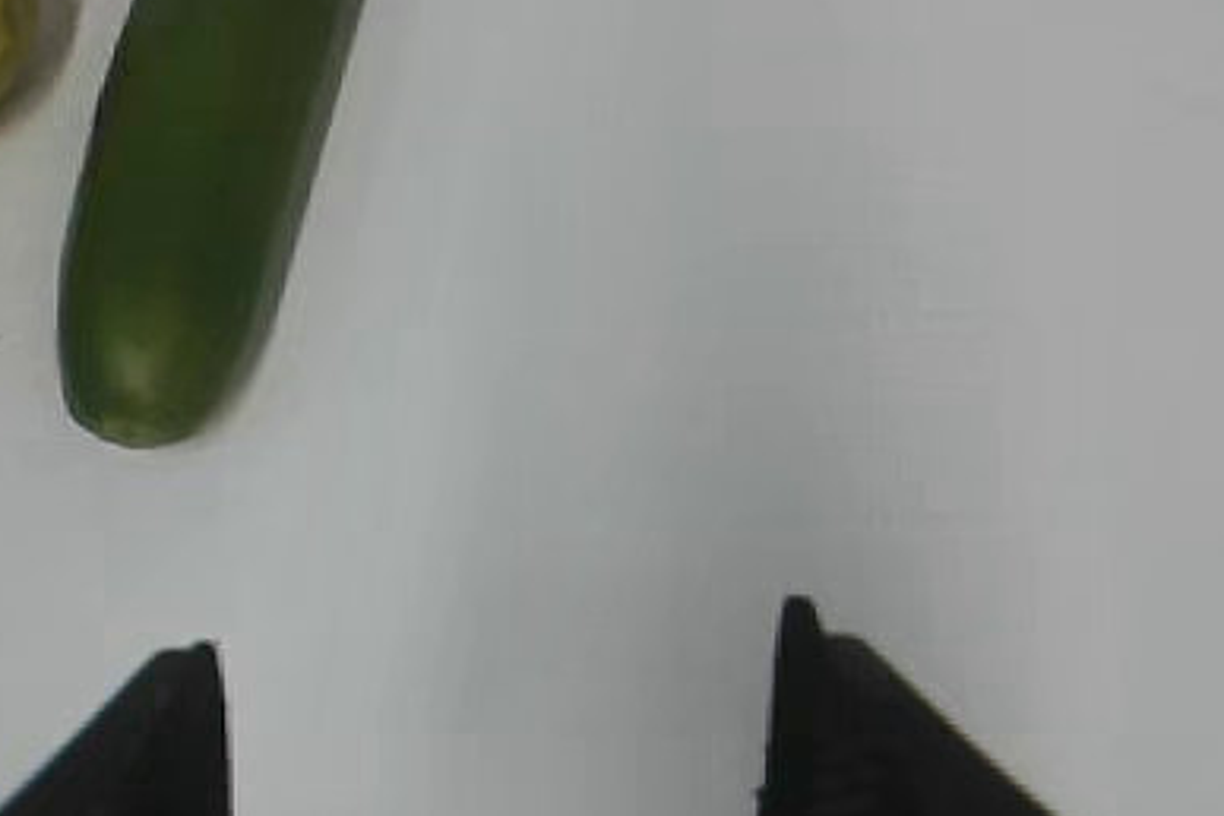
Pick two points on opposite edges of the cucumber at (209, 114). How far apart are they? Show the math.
Physical size: about 5.2 cm
Edges: (106, 86), (319, 145)
Apparent size = sqrt((319 - 106)^2 + (145 - 86)^2) = 221 px
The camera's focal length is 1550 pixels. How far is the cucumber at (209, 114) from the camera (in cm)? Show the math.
Distance from the camera = focal length * physical size / apparent size = 1550 * 5.2 / 221 = 36.5 cm
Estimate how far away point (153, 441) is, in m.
0.35
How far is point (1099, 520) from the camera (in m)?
0.36
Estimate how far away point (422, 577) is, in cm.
35.6
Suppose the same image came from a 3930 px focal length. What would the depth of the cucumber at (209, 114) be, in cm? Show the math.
Distance from the camera = focal length * physical size / apparent size = 3930 * 5.2 / 221 = 92.5 cm
